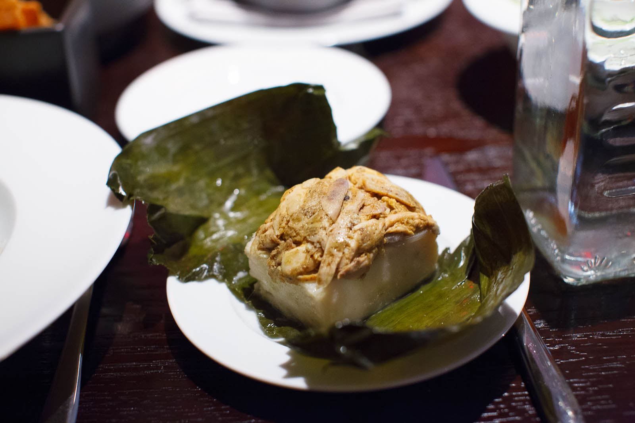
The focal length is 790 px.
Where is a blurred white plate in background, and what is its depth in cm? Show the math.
Position in the image: (254, 74)
Edges: (124, 89), (387, 80)
Apparent span = √((387 − 124)² + (89 − 80)²) = 263 px
Real span ≈ 18.8 cm
Depth = focal length × real span ÷ apparent span = 790 × 18.8 ÷ 263 = 56.5 cm
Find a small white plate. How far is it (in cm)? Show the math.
Position in the image: (314, 374)
Edges: (197, 345), (527, 289)
Apparent span = √((527 − 197)² + (345 − 289)²) = 335 px
Real span ≈ 14.2 cm
Depth = focal length × real span ÷ apparent span = 790 × 14.2 ÷ 335 = 33.5 cm
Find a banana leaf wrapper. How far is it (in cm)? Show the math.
Position in the image: (250, 182)
Edges: (126, 147), (501, 302)
Apparent span = √((501 − 126)² + (302 − 147)²) = 406 px
Real span ≈ 20.9 cm
Depth = focal length × real span ÷ apparent span = 790 × 20.9 ÷ 406 = 40.7 cm
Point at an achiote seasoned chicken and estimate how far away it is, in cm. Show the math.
Position in the image: (342, 248)
Edges: (253, 274), (431, 219)
Apparent span = √((431 − 253)² + (274 − 219)²) = 186 px
Real span ≈ 8.3 cm
Depth = focal length × real span ÷ apparent span = 790 × 8.3 ÷ 186 = 35.3 cm
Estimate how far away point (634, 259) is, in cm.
37.7
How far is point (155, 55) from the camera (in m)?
0.668
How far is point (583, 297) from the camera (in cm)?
37.4
